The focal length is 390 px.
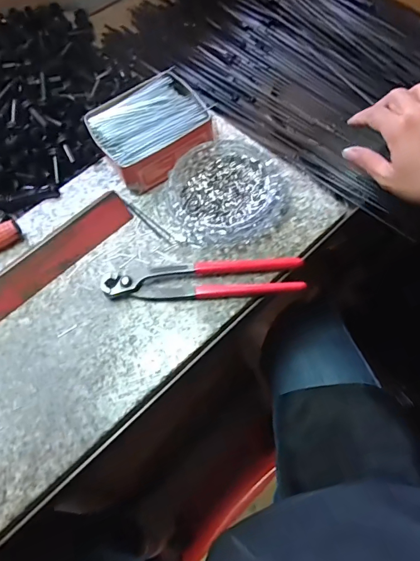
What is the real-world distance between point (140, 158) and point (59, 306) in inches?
7.01

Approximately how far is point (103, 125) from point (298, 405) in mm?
406

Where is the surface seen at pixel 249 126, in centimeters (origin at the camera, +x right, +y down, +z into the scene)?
(5.1, -19.5, 49.4)

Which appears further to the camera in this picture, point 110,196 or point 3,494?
point 110,196

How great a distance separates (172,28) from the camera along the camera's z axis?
60.6 centimetres

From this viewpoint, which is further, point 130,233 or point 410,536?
point 130,233

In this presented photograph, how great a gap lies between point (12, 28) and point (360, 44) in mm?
489

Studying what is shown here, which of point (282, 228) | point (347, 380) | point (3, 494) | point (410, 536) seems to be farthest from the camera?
point (347, 380)

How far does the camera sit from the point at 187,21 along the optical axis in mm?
610

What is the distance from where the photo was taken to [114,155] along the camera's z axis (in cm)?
41.7

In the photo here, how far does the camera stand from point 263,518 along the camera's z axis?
39.2 centimetres

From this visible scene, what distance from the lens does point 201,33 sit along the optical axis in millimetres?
594

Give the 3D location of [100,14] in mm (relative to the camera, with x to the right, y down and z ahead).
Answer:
(-177, -429, 629)

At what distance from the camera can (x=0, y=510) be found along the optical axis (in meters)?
0.331

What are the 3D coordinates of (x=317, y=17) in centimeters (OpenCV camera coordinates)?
(15.3, -37.5, 55.6)

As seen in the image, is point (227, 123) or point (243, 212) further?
point (227, 123)

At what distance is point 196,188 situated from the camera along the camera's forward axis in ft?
1.411

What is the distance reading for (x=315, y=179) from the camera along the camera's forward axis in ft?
1.486

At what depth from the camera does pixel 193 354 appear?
373 millimetres

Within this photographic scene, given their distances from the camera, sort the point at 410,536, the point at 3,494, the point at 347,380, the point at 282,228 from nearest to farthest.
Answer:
the point at 410,536 < the point at 3,494 < the point at 282,228 < the point at 347,380

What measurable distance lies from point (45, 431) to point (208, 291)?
19.8 cm

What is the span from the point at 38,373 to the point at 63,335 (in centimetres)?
4.2

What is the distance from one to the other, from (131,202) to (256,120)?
0.196 metres
